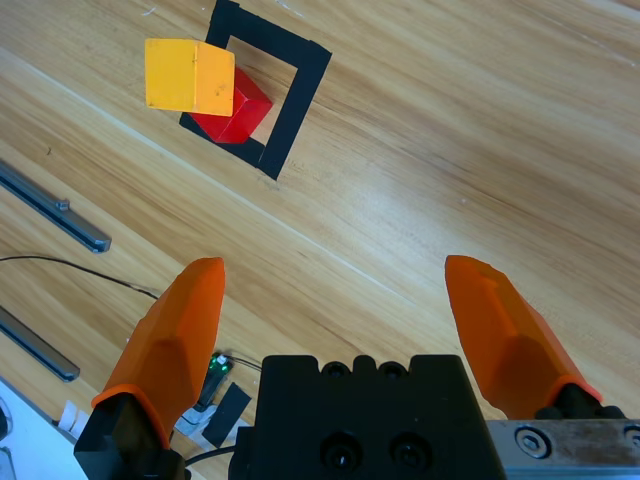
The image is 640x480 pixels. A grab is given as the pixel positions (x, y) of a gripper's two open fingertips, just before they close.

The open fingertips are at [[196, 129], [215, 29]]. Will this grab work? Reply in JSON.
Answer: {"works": true}

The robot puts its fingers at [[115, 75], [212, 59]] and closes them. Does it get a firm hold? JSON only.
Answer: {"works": false, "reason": "finger_hits_object"}

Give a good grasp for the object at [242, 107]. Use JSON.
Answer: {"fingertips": [[203, 142], [204, 16]]}

